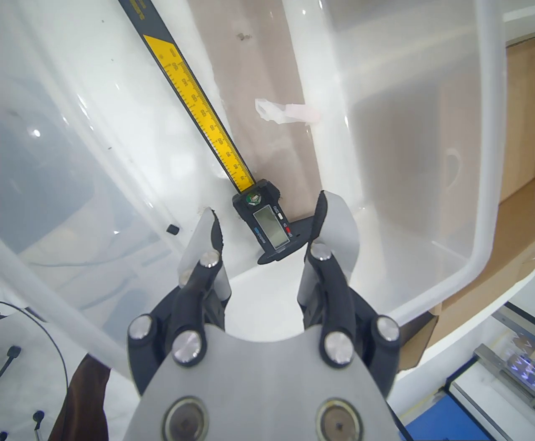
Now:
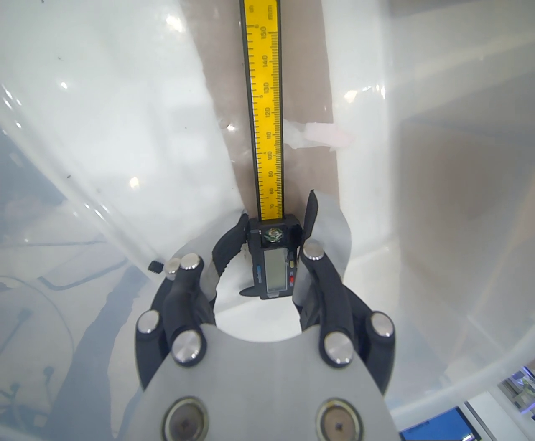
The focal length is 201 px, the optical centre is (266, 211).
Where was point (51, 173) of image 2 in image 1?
[95, 147]
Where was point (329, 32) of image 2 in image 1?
[295, 42]
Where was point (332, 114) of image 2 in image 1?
[303, 97]
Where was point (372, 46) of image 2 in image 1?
[325, 50]
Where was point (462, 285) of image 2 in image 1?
[421, 215]
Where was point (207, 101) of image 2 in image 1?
[215, 90]
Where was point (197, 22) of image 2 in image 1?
[208, 38]
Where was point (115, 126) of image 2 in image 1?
[148, 109]
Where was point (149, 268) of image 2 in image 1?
[167, 230]
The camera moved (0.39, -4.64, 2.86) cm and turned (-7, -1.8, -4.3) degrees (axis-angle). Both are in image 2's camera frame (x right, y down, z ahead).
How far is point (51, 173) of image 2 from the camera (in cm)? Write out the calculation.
In image 1: (95, 147)
Lens distortion: too large to triangulate
Depth by eye ≈ 9.2 cm
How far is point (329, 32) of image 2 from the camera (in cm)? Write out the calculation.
In image 1: (295, 42)
Lens distortion: too large to triangulate
Depth by eye ≈ 8.4 cm
